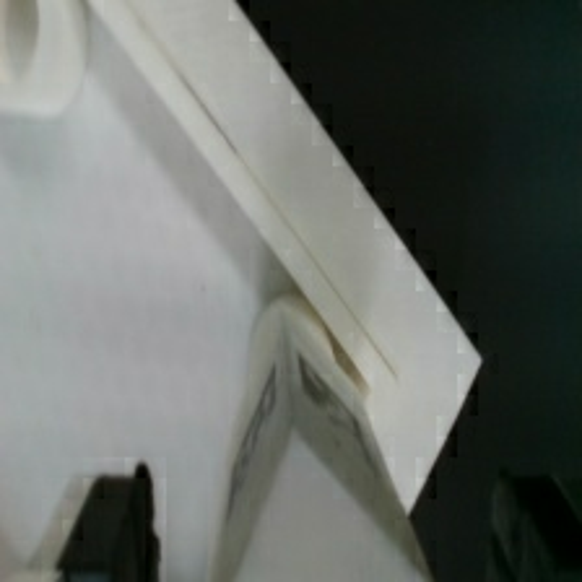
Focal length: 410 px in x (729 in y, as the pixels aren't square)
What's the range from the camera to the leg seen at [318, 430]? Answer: The leg seen at [318, 430] sits about 7.9cm away.
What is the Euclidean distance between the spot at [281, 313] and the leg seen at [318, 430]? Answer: Looks like 6.7cm.
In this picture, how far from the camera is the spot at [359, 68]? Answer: Close to 15.3cm.
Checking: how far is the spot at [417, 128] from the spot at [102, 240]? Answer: Roughly 12.1cm.
